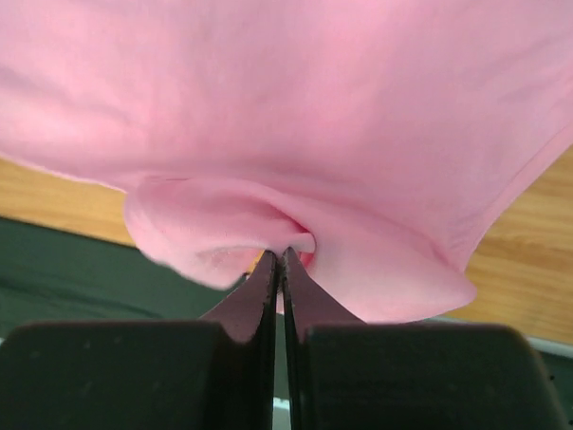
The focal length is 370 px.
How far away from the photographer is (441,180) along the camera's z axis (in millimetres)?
234

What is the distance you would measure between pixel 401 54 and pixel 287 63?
65 mm

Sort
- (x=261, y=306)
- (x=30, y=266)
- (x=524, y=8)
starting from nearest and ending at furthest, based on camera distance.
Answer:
1. (x=261, y=306)
2. (x=524, y=8)
3. (x=30, y=266)

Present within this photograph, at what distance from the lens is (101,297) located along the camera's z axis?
0.950ft

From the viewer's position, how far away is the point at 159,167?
24.0cm

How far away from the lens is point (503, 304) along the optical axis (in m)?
0.27

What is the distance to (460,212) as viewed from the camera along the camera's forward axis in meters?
0.24

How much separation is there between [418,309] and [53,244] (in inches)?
10.76

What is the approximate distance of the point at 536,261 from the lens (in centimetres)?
25.8

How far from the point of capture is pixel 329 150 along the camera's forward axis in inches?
9.08

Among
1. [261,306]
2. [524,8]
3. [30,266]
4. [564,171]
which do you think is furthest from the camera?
[30,266]

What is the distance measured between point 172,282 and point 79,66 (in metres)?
0.16

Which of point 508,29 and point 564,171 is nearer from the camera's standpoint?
point 508,29

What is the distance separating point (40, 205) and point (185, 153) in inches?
4.73

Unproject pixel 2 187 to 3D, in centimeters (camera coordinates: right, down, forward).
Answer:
(-20.3, -2.0, 25.7)

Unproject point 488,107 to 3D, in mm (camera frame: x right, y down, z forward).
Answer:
(119, -63, 215)

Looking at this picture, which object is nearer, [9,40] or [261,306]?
[261,306]

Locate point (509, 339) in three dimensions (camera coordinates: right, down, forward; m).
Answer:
(0.020, 0.011, 0.034)

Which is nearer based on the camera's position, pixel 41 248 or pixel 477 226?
pixel 477 226

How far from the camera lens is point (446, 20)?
0.20 m

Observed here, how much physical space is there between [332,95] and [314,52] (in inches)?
1.03

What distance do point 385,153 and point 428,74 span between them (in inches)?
2.00

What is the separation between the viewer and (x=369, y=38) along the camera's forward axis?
20.3 cm
